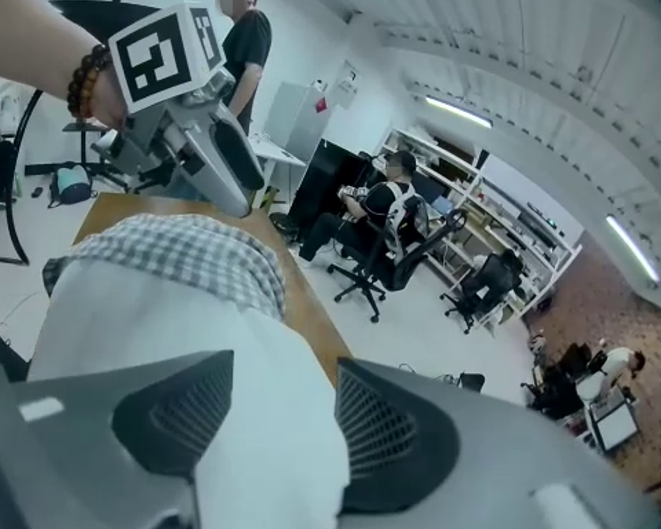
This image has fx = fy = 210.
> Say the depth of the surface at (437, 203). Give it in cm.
276.2 cm
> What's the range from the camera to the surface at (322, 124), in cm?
200.4 cm
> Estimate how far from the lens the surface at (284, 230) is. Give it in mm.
1792 mm
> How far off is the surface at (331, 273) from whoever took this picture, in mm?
1967 mm
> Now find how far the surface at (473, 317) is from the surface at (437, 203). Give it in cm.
164.3 cm
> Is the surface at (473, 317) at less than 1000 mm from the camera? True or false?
False
